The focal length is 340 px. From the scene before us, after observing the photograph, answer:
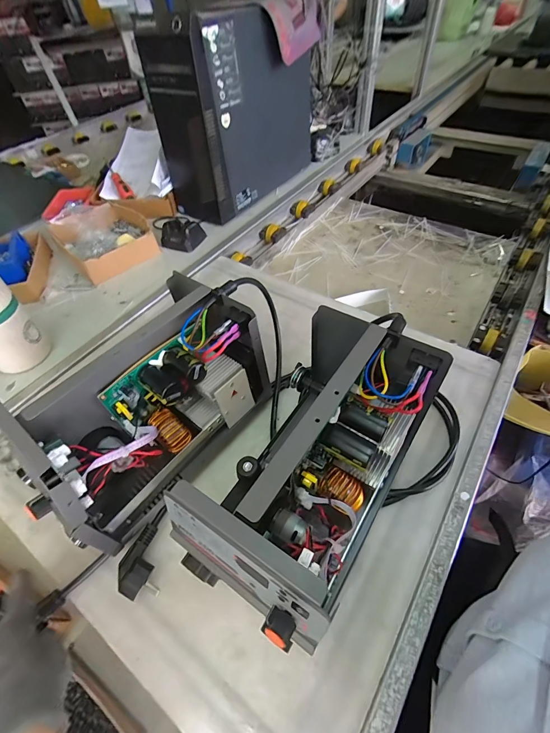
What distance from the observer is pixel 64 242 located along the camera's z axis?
82.8cm

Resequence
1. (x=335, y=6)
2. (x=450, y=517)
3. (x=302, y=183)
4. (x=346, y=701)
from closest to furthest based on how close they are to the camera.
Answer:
(x=346, y=701), (x=450, y=517), (x=302, y=183), (x=335, y=6)

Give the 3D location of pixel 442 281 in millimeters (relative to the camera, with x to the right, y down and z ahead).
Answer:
(395, -200, 806)

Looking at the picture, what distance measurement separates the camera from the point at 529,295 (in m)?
0.65

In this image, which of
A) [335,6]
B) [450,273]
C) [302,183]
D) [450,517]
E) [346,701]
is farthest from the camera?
[335,6]

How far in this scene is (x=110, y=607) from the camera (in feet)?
1.23

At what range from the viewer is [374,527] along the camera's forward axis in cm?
40.8

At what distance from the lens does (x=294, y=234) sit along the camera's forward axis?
0.94 m

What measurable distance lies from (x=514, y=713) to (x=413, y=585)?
0.624 ft

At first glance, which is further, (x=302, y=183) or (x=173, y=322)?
(x=302, y=183)

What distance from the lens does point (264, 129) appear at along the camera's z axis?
930 mm

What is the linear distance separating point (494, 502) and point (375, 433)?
0.68m

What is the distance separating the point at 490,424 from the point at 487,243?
2.062 ft

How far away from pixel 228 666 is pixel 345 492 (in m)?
0.20

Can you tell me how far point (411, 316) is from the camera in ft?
2.44

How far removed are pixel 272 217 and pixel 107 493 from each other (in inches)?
31.65

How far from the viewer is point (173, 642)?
13.87 inches

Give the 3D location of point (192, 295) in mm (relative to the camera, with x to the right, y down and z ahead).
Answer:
(-103, -89, 427)

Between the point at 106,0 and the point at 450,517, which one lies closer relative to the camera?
the point at 450,517

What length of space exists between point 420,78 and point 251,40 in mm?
1014

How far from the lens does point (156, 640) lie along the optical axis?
35.4cm

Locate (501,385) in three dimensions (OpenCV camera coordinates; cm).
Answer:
(34.4, 2.8, 51.8)

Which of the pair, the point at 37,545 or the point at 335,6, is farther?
the point at 335,6
